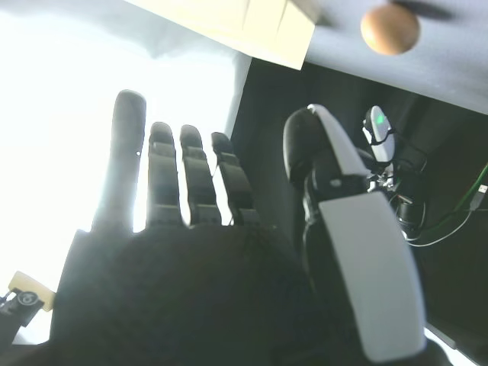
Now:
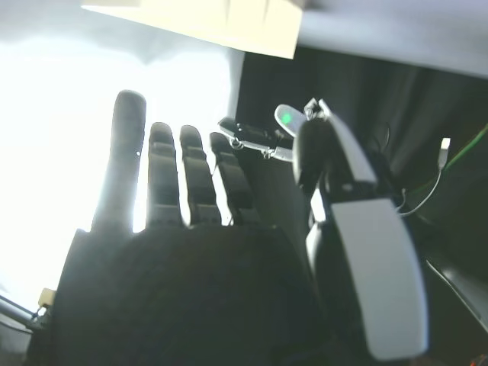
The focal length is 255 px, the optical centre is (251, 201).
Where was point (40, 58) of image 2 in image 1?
[46, 38]
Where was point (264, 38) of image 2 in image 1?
[276, 46]
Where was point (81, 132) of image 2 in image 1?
[79, 118]
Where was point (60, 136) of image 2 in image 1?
[56, 119]
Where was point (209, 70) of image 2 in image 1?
[215, 73]
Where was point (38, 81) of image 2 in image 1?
[41, 61]
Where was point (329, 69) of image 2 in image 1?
[331, 86]
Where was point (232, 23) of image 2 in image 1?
[248, 26]
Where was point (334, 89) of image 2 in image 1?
[334, 107]
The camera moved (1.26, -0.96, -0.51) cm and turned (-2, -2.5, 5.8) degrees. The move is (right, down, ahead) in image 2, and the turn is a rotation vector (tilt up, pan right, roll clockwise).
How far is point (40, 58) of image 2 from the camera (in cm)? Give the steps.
In image 1: (46, 38)
Lens distortion: too large to triangulate
Depth by eye: about 52.8 cm
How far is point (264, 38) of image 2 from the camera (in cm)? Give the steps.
In image 1: (276, 46)
Lens distortion: small
Corrected for the turn = (276, 46) rotated by (2, 2.5, -5.8) degrees = (271, 31)
Parallax in x = 271 - 264 = 7 px, too small to triangulate
Depth by eye: about 42.6 cm
